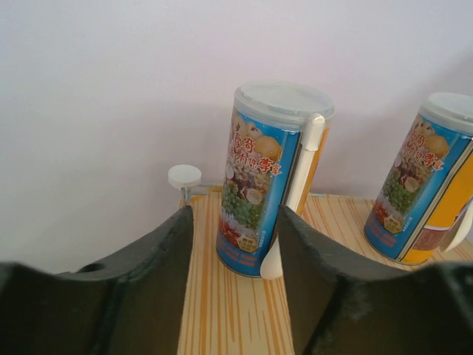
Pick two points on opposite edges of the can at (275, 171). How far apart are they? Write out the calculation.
Physical size ≈ 12.8 cm
Edges: (264, 255), (287, 82)
Size in pixels = sqrt((287 - 264)^2 + (255 - 82)^2) = 175 px
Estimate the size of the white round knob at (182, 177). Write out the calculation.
Physical size ≈ 3.4 cm
Edges: (168, 177), (200, 177)
Size in pixels = 200 - 168 = 32 px
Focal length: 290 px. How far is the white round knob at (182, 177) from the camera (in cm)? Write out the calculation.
Depth = focal length * physical size / size in pixels = 290 * 3.4 / 32 = 30.8 cm
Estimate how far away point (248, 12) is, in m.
0.328
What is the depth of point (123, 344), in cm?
6.6
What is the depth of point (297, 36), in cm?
35.0
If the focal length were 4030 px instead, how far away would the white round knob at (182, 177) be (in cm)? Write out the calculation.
Depth = focal length * physical size / size in pixels = 4030 * 3.4 / 32 = 428.2 cm
